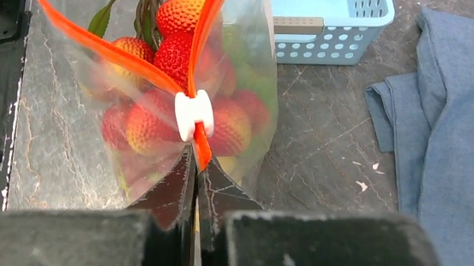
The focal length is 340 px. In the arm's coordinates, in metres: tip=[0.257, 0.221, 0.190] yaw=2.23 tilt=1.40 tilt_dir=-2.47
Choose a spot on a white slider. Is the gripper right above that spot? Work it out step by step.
White slider: at (195, 110)
Where the gripper would land: (197, 149)
Error right in the picture ~ 0.003 m
Error up in the picture ~ -0.006 m, after correcting for the viewing angle (in raw pixels, the point is above the landing spot)
Picture right, in the arm's axes = (cos(yaw), sin(yaw)) = (cos(2.23), sin(2.23)) = (-0.612, 0.790)
Picture up, in the arm's axes = (-sin(yaw), cos(yaw)) = (-0.790, -0.612)
Move = error right * picture right + error up * picture up = 0.003 * (-0.612, 0.790) + (-0.006) * (-0.790, -0.612) = (0.003, 0.006) m
Goal = tip + move = (0.257, 0.221) + (0.003, 0.006) = (0.260, 0.227) m
Length of the move = sqrt(0.003**2 + 0.006**2) = 0.007 m
Lined up (within 0.02 m)? 0.007 < 0.02, so yes
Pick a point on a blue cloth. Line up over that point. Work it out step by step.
Blue cloth: at (423, 110)
Where the gripper would land: (197, 149)
Error right in the picture ~ 0.203 m
Error up in the picture ~ 0.095 m
Picture right, in the arm's axes = (cos(yaw), sin(yaw)) = (cos(2.23), sin(2.23)) = (-0.612, 0.790)
Picture up, in the arm's axes = (-sin(yaw), cos(yaw)) = (-0.790, -0.612)
Move = error right * picture right + error up * picture up = 0.203 * (-0.612, 0.790) + 0.095 * (-0.790, -0.612) = (-0.199, 0.102) m
Goal = tip + move = (0.257, 0.221) + (-0.199, 0.102) = (0.058, 0.323) m
Length of the move = sqrt((-0.199)**2 + 0.102**2) = 0.224 m
Already lined up (within 0.02 m)? 0.224 >= 0.02, so no
